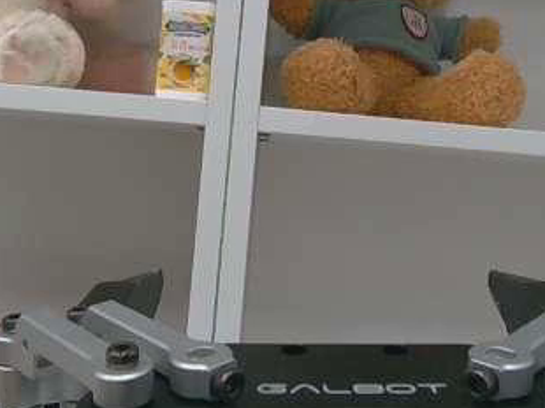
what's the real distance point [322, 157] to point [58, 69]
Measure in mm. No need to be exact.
311 mm.
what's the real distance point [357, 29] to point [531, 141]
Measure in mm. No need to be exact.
193 mm.
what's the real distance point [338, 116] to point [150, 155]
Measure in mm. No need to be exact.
295 mm.
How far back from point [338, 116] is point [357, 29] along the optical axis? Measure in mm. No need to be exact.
110 mm.
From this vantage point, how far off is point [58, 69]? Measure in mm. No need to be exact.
531 mm.
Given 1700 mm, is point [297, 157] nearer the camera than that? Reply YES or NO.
YES.
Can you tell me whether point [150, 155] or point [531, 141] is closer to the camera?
Point [531, 141].
